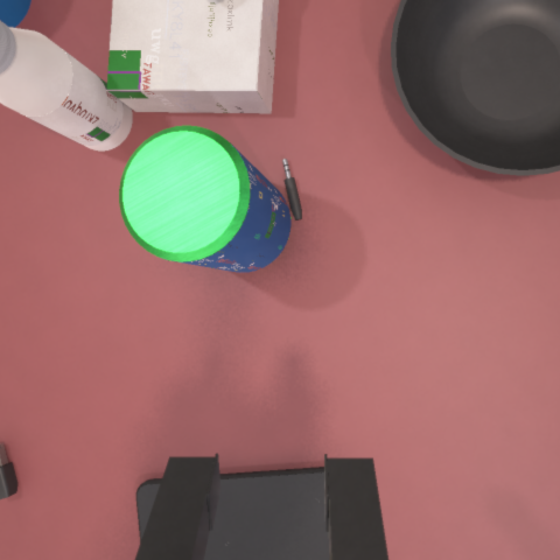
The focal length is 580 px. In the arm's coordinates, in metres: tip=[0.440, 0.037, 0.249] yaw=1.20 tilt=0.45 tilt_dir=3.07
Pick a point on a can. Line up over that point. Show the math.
Can: at (202, 202)
Going straight down, the gripper lands at: (342, 369)
Error right in the picture ≈ -0.056 m
Error up in the picture ≈ 0.091 m
Picture right, in the arm's axes = (cos(yaw), sin(yaw)) = (cos(1.20), sin(1.20)) = (0.362, 0.932)
Picture up, in the arm's axes = (-sin(yaw), cos(yaw)) = (-0.932, 0.362)
Move = error right · picture right + error up · picture up = -0.056 · (0.362, 0.932) + 0.091 · (-0.932, 0.362) = (-0.105, -0.019) m
New position = tip + move = (0.440, 0.037) + (-0.105, -0.019) = (0.335, 0.018) m
Distance to move = √((-0.105)² + (-0.019)²) = 0.107 m
Already lined up (within 0.02 m)? 0.107 ≥ 0.02, so no
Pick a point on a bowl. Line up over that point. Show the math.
Bowl: at (529, 76)
Going straight down, the gripper lands at: (342, 369)
Error right in the picture ≈ 0.118 m
Error up in the picture ≈ 0.187 m
Picture right, in the arm's axes = (cos(yaw), sin(yaw)) = (cos(1.20), sin(1.20)) = (0.362, 0.932)
Picture up, in the arm's axes = (-sin(yaw), cos(yaw)) = (-0.932, 0.362)
Move = error right · picture right + error up · picture up = 0.118 · (0.362, 0.932) + 0.187 · (-0.932, 0.362) = (-0.132, 0.178) m
New position = tip + move = (0.440, 0.037) + (-0.132, 0.178) = (0.308, 0.215) m
Distance to move = √((-0.132)² + 0.178²) = 0.222 m
Already lined up (within 0.02 m)? 0.222 ≥ 0.02, so no
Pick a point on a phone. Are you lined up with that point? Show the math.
Phone: at (260, 516)
Going straight down, the gripper lands at: (342, 369)
Error right in the picture ≈ -0.053 m
Error up in the picture ≈ -0.096 m
Picture right, in the arm's axes = (cos(yaw), sin(yaw)) = (cos(1.20), sin(1.20)) = (0.362, 0.932)
Picture up, in the arm's axes = (-sin(yaw), cos(yaw)) = (-0.932, 0.362)
Move = error right · picture right + error up · picture up = -0.053 · (0.362, 0.932) + (-0.096) · (-0.932, 0.362) = (0.070, -0.084) m
New position = tip + move = (0.440, 0.037) + (0.070, -0.084) = (0.510, -0.047) m
Distance to move = √(0.070² + (-0.084)²) = 0.109 m
Lined up (within 0.02 m)? 0.109 ≥ 0.02, so no
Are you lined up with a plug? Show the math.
Plug: at (292, 193)
Going straight down, the gripper lands at: (342, 369)
Error right in the picture ≈ -0.032 m
Error up in the picture ≈ 0.116 m
Picture right, in the arm's axes = (cos(yaw), sin(yaw)) = (cos(1.20), sin(1.20)) = (0.362, 0.932)
Picture up, in the arm's axes = (-sin(yaw), cos(yaw)) = (-0.932, 0.362)
Move = error right · picture right + error up · picture up = -0.032 · (0.362, 0.932) + 0.116 · (-0.932, 0.362) = (-0.120, 0.012) m
New position = tip + move = (0.440, 0.037) + (-0.120, 0.012) = (0.320, 0.049) m
Distance to move = √((-0.120)² + 0.012²) = 0.121 m
Lined up (within 0.02 m)? 0.121 ≥ 0.02, so no
